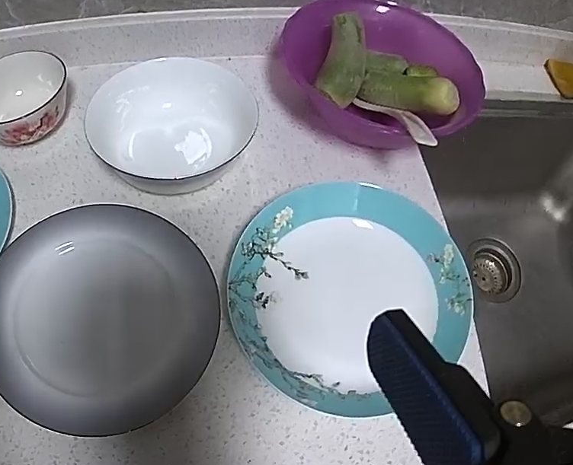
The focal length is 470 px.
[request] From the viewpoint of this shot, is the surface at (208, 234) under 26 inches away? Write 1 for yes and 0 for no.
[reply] 1
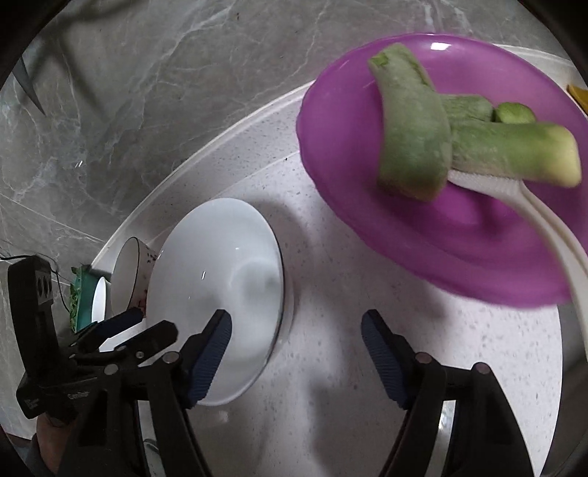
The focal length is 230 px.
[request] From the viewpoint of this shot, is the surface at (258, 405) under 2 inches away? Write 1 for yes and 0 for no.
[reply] 0
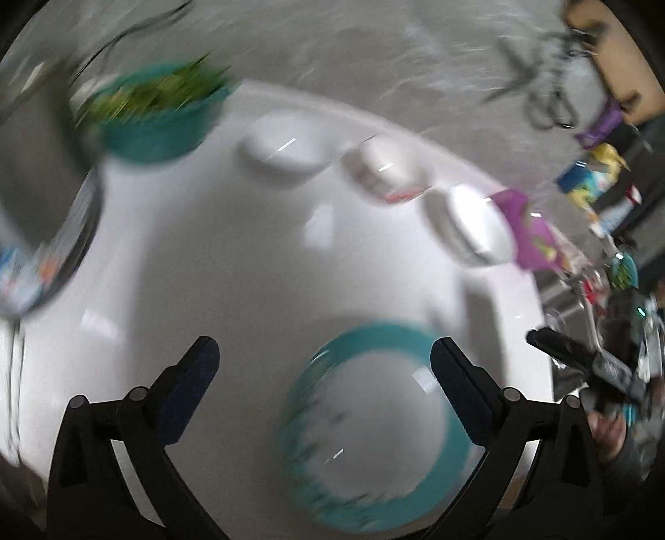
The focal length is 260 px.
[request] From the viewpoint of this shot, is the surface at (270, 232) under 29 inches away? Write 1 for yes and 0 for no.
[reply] 1
